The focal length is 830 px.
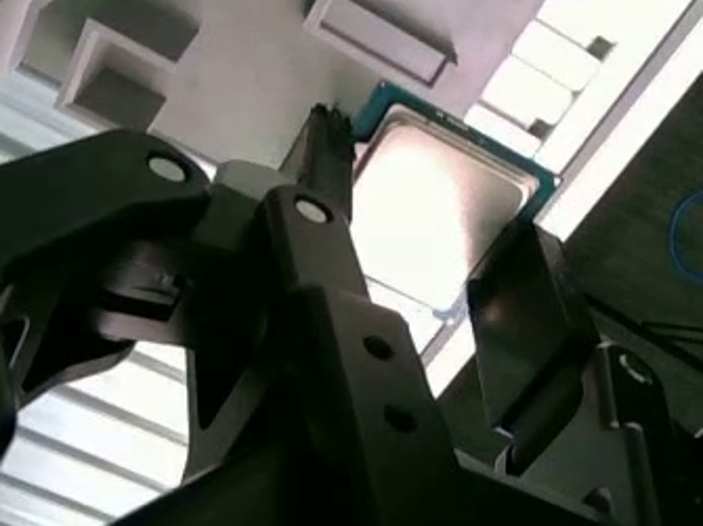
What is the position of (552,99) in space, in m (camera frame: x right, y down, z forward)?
(0.082, -0.067, 0.337)

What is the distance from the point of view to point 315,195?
121 mm

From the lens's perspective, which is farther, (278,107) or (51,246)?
(278,107)

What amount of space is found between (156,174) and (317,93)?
0.23 meters

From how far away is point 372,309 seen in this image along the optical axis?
0.318 ft

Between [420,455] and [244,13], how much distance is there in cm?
26.6

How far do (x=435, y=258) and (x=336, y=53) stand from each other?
0.18 m

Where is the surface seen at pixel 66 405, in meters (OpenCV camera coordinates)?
(-0.149, 0.075, 0.436)

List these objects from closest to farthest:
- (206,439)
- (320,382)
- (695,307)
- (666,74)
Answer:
(320,382) < (206,439) < (666,74) < (695,307)

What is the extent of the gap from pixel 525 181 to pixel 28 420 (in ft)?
1.21

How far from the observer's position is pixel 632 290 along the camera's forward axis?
4.572ft

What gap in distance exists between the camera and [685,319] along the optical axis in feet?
4.67

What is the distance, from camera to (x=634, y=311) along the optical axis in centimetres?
141.7

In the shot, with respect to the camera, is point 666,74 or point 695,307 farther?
point 695,307

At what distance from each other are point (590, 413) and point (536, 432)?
15 millimetres

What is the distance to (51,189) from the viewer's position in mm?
97

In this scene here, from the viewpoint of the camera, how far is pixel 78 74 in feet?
0.95

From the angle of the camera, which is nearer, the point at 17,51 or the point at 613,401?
the point at 613,401

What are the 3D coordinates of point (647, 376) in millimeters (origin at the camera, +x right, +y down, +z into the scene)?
(43, 17, 120)

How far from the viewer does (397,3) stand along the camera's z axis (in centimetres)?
31.0

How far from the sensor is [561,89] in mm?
335

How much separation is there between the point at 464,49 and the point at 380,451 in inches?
10.42

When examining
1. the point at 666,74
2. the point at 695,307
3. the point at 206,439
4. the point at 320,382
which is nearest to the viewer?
the point at 320,382
